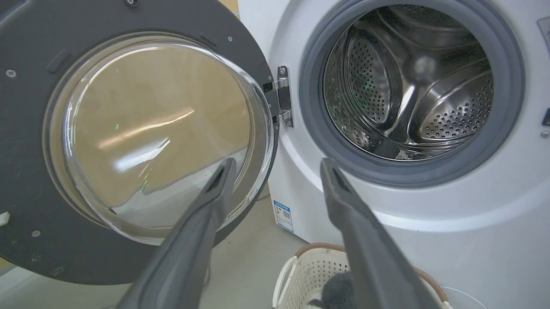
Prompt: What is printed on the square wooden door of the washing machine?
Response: The washing machine's door is round with a clear window, not square and wooden.

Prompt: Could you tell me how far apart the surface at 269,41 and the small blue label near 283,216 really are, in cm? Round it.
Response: about 50 cm

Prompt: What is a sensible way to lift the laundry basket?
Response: Hold it by its rim or handles.

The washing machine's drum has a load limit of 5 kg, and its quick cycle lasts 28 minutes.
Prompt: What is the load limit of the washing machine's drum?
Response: 5 kg

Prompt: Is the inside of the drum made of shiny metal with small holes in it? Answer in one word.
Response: Yes

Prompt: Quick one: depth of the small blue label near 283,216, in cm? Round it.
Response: about 68 cm

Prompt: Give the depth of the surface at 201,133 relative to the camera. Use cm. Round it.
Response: about 39 cm

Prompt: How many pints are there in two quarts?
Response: Four pints

